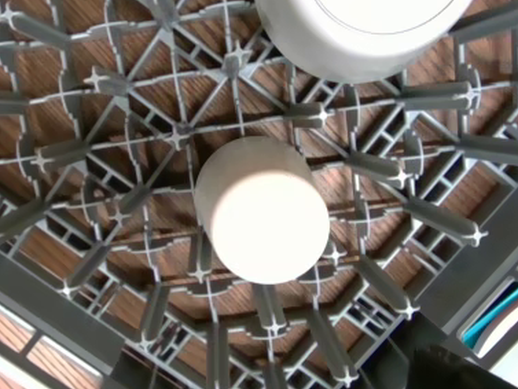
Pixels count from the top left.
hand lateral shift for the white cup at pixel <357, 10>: right by 7.8 cm
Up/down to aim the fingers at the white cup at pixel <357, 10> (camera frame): up
